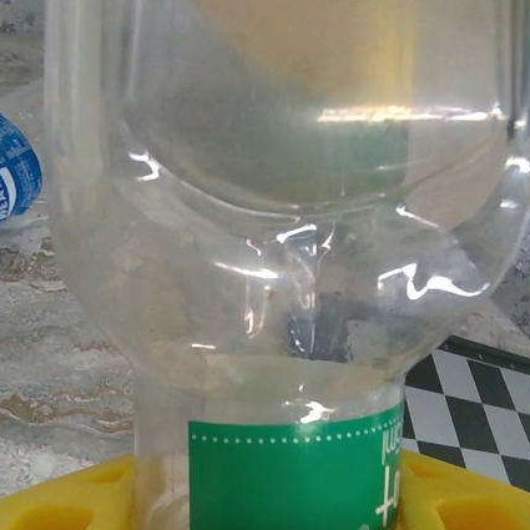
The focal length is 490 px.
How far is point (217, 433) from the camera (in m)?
0.061
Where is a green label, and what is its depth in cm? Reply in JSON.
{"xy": [292, 500], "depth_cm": 5.9}
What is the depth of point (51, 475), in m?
0.241
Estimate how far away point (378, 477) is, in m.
0.064
